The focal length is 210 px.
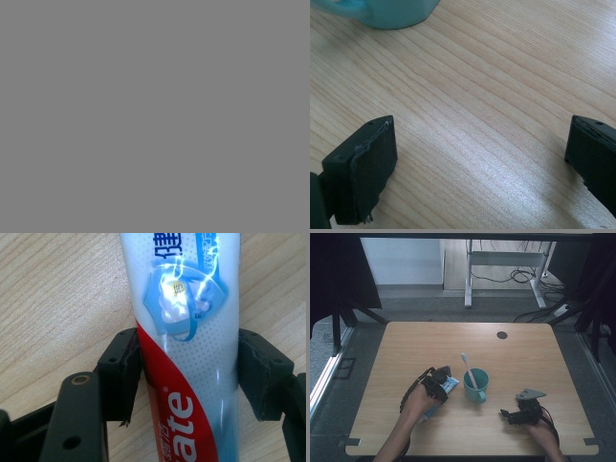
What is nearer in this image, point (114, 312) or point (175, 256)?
point (175, 256)

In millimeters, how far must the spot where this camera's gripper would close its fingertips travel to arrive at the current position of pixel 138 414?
47

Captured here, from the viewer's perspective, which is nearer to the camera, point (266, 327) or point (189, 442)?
point (189, 442)

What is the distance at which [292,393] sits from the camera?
63mm

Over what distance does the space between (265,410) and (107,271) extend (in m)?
0.090

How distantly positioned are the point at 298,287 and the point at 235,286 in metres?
0.050

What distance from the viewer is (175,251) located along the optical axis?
0.209 feet

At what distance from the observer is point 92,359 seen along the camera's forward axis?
11.2 cm

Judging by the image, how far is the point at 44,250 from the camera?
0.101 m

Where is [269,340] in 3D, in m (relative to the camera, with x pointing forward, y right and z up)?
(0.102, 0.060, 0.004)

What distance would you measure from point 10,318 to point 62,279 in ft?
0.110

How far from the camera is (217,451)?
7.7cm

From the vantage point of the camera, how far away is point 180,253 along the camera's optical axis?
0.063m

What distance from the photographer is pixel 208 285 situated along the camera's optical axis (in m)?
0.065

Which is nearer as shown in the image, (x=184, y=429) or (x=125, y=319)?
(x=184, y=429)

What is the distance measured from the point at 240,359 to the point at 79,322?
0.259ft

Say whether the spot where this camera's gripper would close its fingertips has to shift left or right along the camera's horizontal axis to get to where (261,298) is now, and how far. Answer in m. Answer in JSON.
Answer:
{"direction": "right", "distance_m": 0.033}

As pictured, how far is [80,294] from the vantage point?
104mm

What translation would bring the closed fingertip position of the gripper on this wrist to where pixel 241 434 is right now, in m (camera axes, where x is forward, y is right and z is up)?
(0.008, 0.032, -0.050)

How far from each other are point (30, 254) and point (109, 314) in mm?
45

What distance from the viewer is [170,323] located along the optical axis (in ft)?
0.225

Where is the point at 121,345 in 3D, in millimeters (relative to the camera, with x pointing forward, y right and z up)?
(81, -12, 1)

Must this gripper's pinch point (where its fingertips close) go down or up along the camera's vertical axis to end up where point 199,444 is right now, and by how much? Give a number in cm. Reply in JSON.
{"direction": "down", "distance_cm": 3.4}

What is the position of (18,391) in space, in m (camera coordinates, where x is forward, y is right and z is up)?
(0.120, -0.073, -0.024)
